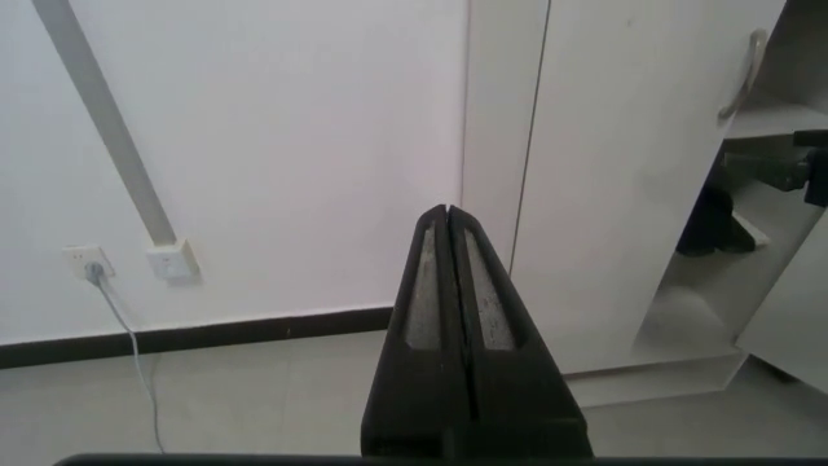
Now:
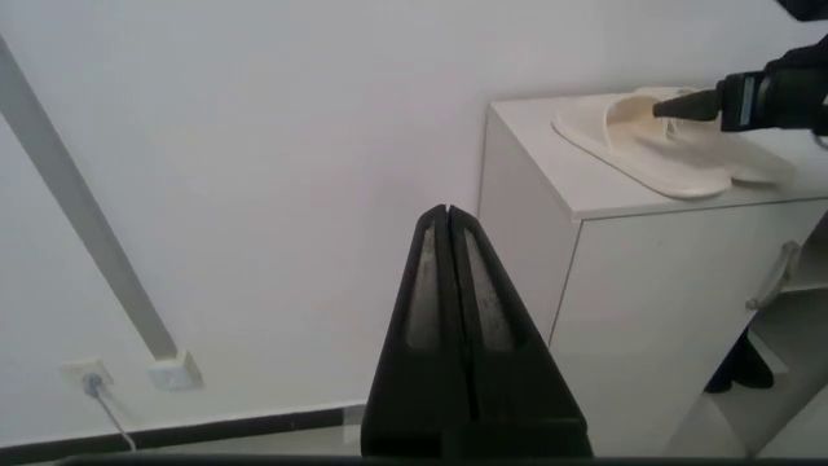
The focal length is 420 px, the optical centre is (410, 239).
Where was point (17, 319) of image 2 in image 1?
[24, 193]
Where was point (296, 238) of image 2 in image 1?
[291, 110]
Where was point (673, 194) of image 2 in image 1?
out of view
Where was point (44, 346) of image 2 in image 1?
[49, 227]
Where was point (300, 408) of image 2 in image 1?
[298, 313]
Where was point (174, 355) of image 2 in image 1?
[172, 242]
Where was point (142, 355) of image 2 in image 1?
[143, 240]
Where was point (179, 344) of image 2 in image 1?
[177, 232]
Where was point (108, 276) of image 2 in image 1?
[111, 142]
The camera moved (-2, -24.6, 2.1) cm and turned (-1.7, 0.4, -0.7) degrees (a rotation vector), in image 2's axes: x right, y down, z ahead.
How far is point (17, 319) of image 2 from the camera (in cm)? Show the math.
In image 1: (24, 193)
Lens distortion: small
With the camera's turn undone = (24, 193) rotated by (1.7, -0.4, 0.7) degrees = (18, 175)
Disparity in y = 175 − 319 = -144 px
Pixels from centre = 175 − 239 = -64 px
Depth = (focal length × move down − pixels from centre × move ahead) ÷ disparity = (420 × (-24.6) − (-64) × 2.1) ÷ (-144) = (-10332 − (-134.4)) ÷ (-144) = -10197.6 ÷ (-144) = 70.8 cm
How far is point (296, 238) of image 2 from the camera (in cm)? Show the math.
In image 1: (291, 110)
Lens distortion: small
With the camera's turn undone = (291, 110) rotated by (1.7, -0.4, 0.7) degrees = (288, 94)
Disparity in y = 94 − 238 = -144 px
Pixels from centre = 94 − 239 = -145 px
Depth = (focal length × move down − pixels from centre × move ahead) ÷ disparity = (420 × (-24.6) − (-145) × 2.1) ÷ (-144) = (-10332 − (-304.5)) ÷ (-144) = -10027.5 ÷ (-144) = 69.6 cm
